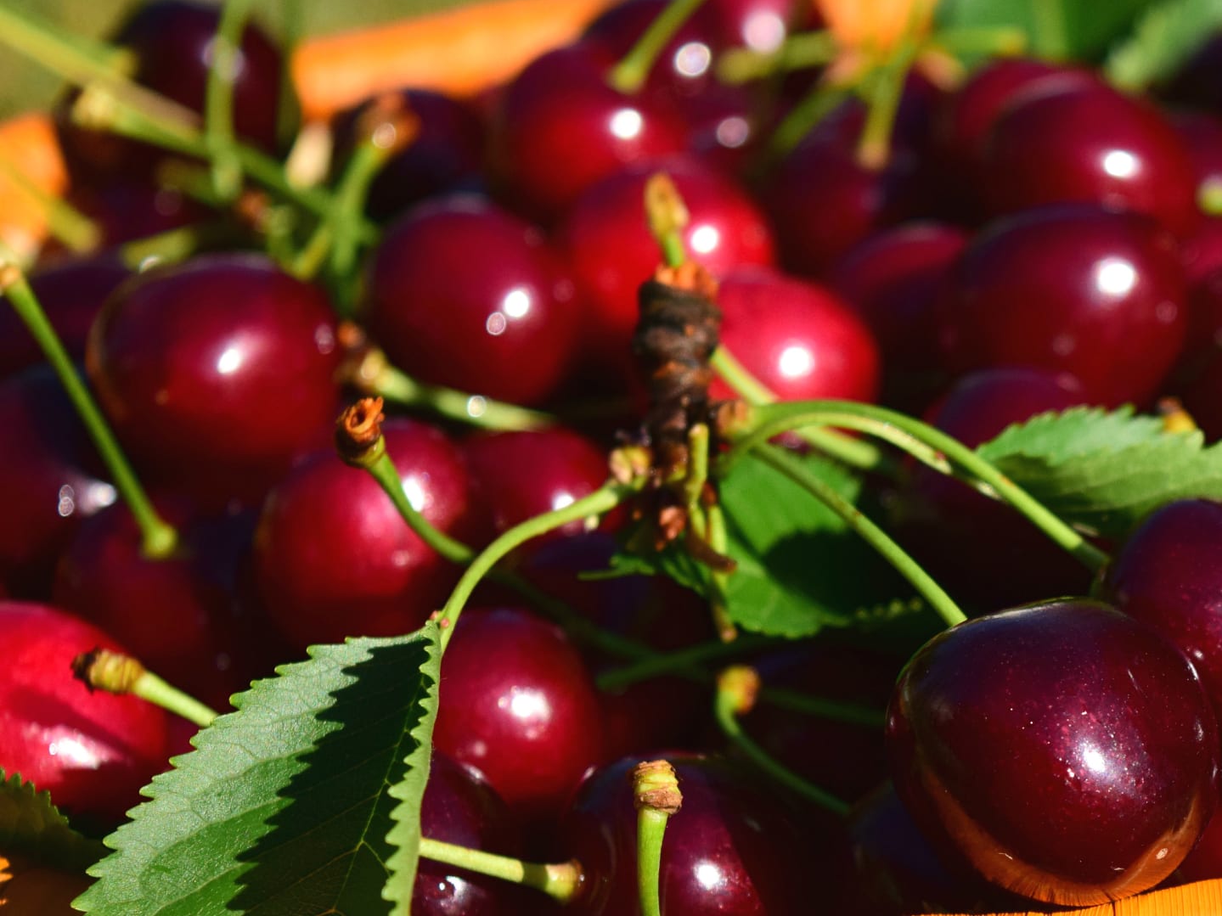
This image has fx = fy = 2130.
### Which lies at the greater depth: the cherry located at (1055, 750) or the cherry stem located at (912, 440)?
The cherry stem, I'd say.

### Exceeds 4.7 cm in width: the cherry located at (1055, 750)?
no

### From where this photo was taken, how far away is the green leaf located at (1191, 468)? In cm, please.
About 15.0 cm.

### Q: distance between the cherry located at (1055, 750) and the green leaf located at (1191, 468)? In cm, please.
It comes to 2.9 cm.

